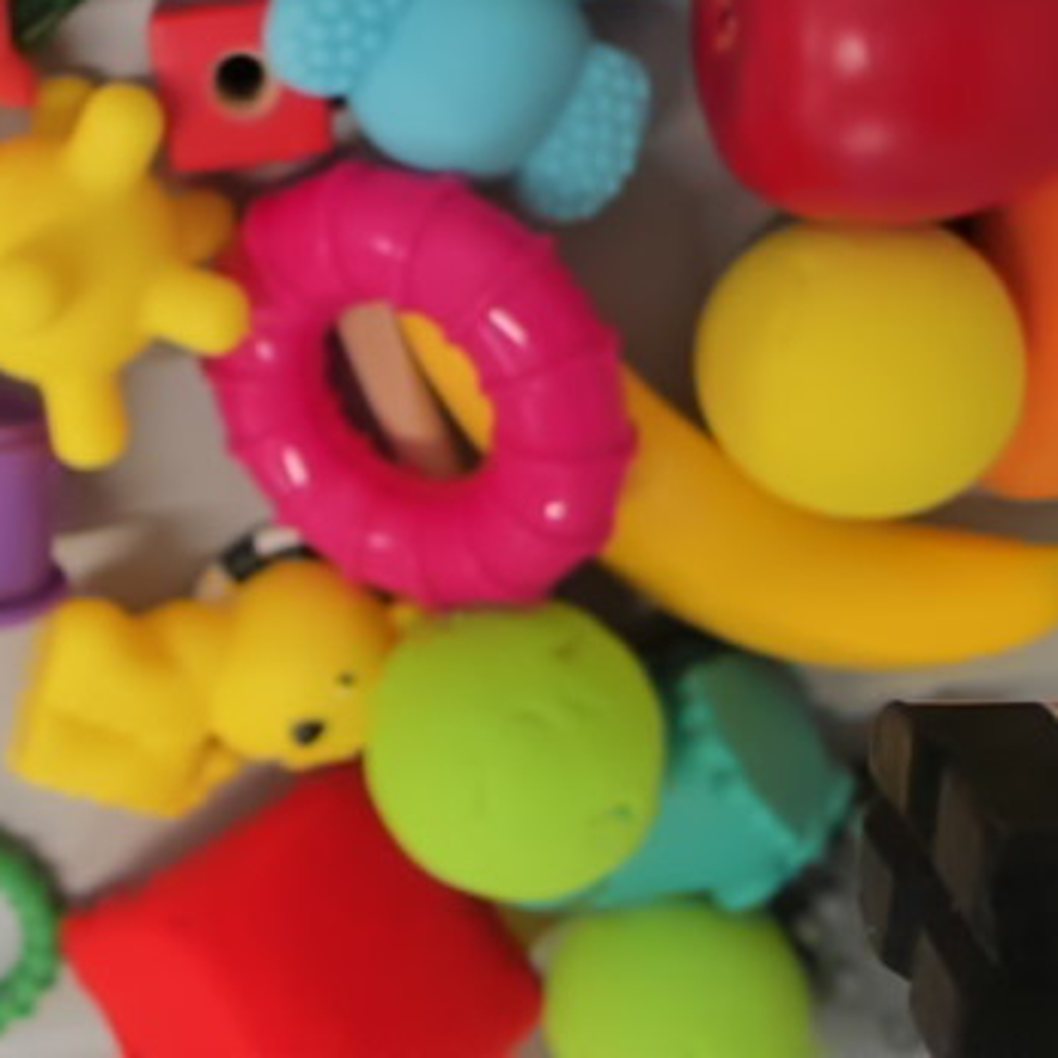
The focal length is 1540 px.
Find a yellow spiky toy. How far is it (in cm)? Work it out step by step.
Location: (56, 250)
Edge pixels: (60, 80), (60, 460)
Apparent size = 460 - 80 = 380 px
True size ≈ 7.5 cm
Depth = focal length * true size / apparent size = 1540 * 7.5 / 380 = 30.4 cm
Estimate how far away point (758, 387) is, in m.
0.299
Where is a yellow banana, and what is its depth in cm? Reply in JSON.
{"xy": [795, 585], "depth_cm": 32.4}
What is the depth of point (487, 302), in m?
0.277
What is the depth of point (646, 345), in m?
0.339
